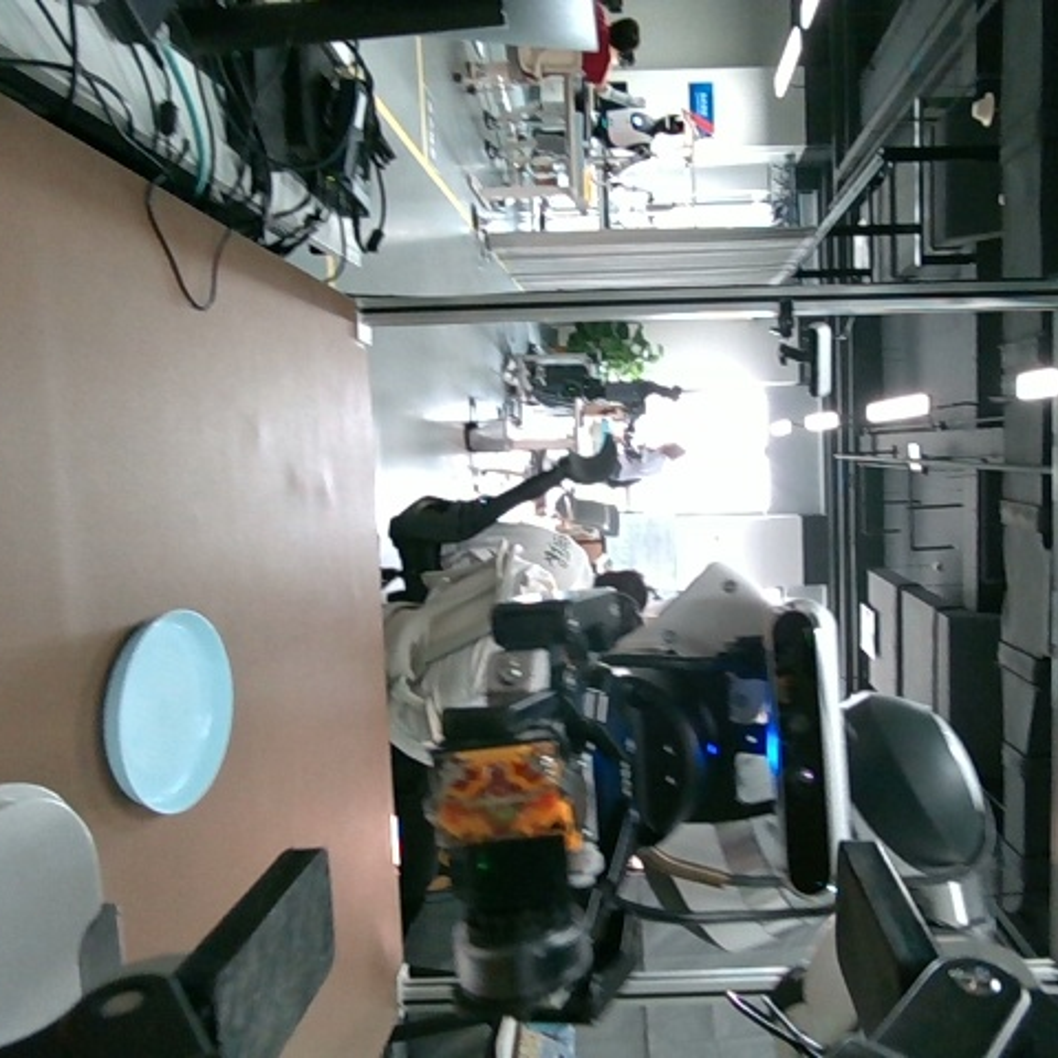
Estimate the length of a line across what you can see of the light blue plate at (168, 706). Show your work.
Actual size: about 18.3 cm
Opposite edges: (168, 613), (168, 812)
Size in pixels = 812 - 613 = 199 px
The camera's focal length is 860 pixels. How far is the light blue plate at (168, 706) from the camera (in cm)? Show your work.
Distance = focal length * actual size / size in pixels = 860 * 18.3 / 199 = 79.1 cm
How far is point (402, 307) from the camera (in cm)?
142.3
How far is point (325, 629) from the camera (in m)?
1.238
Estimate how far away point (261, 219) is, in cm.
106.6
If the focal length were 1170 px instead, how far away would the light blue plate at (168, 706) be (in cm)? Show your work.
Distance = focal length * actual size / size in pixels = 1170 * 18.3 / 199 = 107.6 cm
